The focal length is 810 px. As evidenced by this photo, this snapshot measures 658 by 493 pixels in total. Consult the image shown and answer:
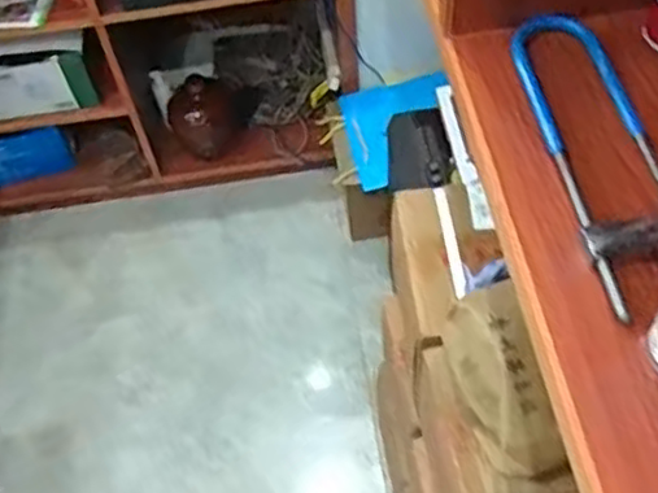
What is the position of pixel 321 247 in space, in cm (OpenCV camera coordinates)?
(-1.9, 0.1, 189.5)

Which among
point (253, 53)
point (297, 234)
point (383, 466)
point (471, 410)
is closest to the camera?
point (471, 410)

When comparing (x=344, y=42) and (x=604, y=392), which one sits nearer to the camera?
(x=604, y=392)

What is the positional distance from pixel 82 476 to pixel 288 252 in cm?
65.7

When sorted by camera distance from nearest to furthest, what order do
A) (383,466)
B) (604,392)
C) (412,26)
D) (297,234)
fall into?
(604,392)
(383,466)
(412,26)
(297,234)

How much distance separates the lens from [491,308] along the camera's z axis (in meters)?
0.91

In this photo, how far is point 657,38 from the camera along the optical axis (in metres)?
0.80

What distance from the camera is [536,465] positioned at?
34.34 inches

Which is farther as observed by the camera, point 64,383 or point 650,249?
point 64,383

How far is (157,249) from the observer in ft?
6.41

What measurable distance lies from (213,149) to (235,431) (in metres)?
0.70

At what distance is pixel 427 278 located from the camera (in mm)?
1030

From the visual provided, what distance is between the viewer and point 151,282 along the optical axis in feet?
6.30

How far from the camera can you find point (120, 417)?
5.756 feet

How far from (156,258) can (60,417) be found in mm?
422

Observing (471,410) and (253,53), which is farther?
(253,53)

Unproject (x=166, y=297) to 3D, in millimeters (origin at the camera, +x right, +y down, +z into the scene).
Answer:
(-379, 119, 1897)

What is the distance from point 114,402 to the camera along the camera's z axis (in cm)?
175.8

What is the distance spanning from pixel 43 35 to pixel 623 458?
1.40m

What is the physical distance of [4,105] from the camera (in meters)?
1.75

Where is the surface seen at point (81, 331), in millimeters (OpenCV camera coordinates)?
(-561, 192, 1837)

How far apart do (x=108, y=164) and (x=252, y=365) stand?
63.6 cm

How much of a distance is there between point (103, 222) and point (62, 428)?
1.692 feet
